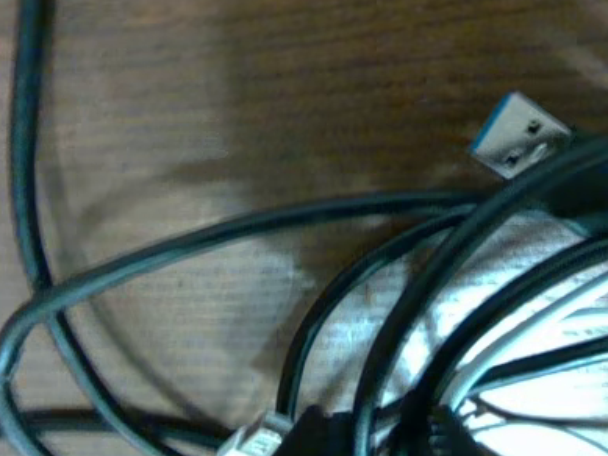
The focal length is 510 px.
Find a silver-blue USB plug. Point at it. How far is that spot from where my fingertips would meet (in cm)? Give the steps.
Where the fingertips would meet: pixel (375, 434), depth ≈ 9.5 cm
Silver-blue USB plug: pixel (521, 135), depth ≈ 9.6 cm
Ahead = object depth - fingertip depth = 9.6 - 9.5 = 0.1 cm
Right of the fingertips ≈ 2.8 cm
Down from the fingertips ≈ -5.6 cm
Straight-line distance = √(ahead² + right² + down²) = √(0.1² + 2.8² + (-5.6)²) = 6.3 cm
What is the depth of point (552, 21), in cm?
9.0
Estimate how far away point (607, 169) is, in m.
0.090
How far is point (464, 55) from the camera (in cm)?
9.3
